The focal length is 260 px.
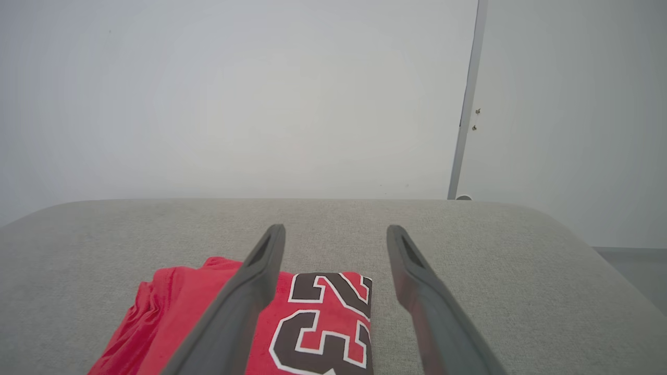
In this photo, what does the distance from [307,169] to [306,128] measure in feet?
0.342

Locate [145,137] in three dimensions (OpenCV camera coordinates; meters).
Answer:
(-0.476, -0.126, 0.641)

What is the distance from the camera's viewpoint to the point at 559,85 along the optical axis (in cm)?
49.7

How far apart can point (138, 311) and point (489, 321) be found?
0.317 meters

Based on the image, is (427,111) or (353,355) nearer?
(353,355)

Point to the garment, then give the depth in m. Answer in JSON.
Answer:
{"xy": [323, 323], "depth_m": 0.172}

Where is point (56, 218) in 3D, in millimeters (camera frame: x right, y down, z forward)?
(-529, 60, 468)

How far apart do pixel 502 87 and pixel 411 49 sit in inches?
7.98

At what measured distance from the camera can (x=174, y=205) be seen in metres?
0.471

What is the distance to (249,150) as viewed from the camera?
0.636 m

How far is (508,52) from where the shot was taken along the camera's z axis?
0.487 m

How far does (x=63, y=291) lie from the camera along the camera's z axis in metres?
0.288

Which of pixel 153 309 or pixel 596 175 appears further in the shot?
pixel 596 175

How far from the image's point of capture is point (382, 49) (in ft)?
1.682

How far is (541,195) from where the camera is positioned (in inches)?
23.87

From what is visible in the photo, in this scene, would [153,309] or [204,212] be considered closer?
[153,309]

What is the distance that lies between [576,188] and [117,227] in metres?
0.946

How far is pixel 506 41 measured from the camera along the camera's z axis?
479 mm
